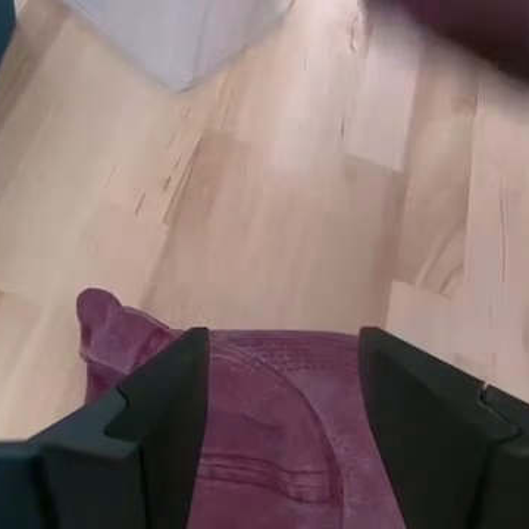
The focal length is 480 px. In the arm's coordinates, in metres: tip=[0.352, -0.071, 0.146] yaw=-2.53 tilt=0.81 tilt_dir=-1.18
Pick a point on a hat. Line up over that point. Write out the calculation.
Hat: pixel (276, 440)
Where the gripper would land: (198, 429)
Offset right in the image ≈ 0.033 m
Offset up in the image ≈ -0.007 m
Image right, in the arm's axes = (cos(yaw), sin(yaw)) = (cos(-2.53), sin(-2.53)) = (-0.819, -0.574)
Image up, in the arm's axes = (-sin(yaw), cos(yaw)) = (0.574, -0.819)
Move = offset right × image right + offset up × image up = 0.033 × (-0.819, -0.574) + (-0.007) × (0.574, -0.819) = (-0.031, -0.013) m
Target = tip + move = (0.352, -0.071) + (-0.031, -0.013) = (0.321, -0.084) m
Length of the move = √((-0.031)² + (-0.013)²) = 0.034 m
Already lined up (within 0.02 m)? 0.034 ≥ 0.02, so no
